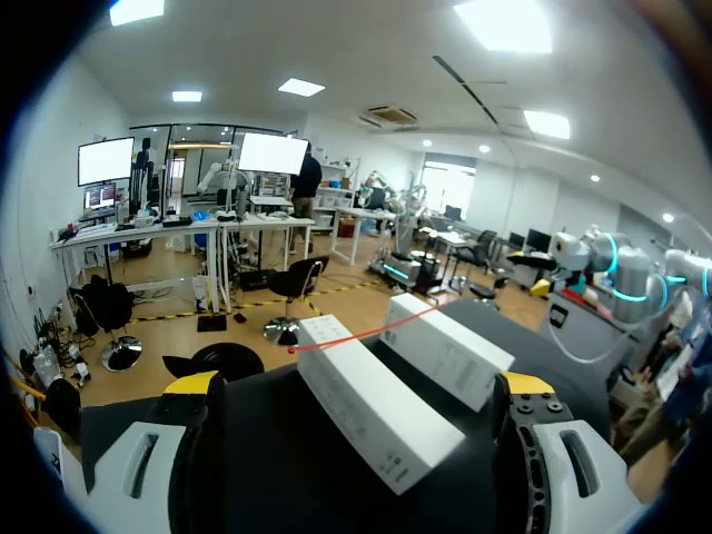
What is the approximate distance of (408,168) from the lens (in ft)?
19.045

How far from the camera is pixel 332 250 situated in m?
3.630

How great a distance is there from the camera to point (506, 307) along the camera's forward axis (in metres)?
2.955

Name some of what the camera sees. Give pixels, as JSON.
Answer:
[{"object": "tape", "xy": [368, 333]}]

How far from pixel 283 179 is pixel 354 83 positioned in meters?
1.871

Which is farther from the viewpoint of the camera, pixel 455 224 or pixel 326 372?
pixel 455 224

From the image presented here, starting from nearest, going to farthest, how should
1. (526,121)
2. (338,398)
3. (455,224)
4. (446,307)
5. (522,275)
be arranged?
(338,398)
(446,307)
(526,121)
(522,275)
(455,224)

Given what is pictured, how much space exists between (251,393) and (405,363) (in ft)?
1.011

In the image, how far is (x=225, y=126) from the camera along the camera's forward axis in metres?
4.039

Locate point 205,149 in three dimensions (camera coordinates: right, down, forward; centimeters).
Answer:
(-363.1, -292.2, 400.7)

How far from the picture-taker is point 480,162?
15.446 feet

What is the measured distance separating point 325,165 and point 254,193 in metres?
2.732

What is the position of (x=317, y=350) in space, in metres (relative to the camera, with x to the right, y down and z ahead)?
(-0.061, 0.105, 0.312)

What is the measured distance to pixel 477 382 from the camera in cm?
34.7

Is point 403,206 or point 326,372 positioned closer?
point 326,372

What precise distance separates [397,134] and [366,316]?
13.768 ft

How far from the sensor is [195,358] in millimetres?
712

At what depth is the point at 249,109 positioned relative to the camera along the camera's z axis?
3556 mm
